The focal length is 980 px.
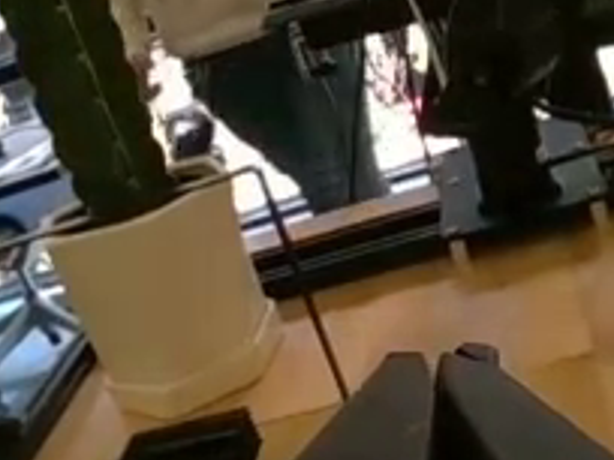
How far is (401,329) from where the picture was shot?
0.658m

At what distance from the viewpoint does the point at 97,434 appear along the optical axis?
2.211ft

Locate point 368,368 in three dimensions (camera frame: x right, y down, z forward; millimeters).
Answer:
(40, 88, 623)

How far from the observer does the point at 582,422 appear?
0.494 meters

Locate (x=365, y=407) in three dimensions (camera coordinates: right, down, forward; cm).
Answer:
(0.5, 1.6, 8.6)

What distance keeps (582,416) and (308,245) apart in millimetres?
354

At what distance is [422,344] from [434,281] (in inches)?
3.56

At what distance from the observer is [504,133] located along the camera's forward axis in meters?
0.723

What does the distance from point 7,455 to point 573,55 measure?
730mm

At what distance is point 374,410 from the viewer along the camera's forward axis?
85 mm

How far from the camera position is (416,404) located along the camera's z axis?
0.086 m

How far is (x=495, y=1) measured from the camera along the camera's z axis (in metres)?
0.668

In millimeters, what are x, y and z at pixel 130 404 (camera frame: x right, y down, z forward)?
(-120, 120, 675)

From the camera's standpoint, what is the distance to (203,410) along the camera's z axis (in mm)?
651

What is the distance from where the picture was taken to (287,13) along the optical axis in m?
1.270

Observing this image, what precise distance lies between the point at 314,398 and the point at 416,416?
0.540m
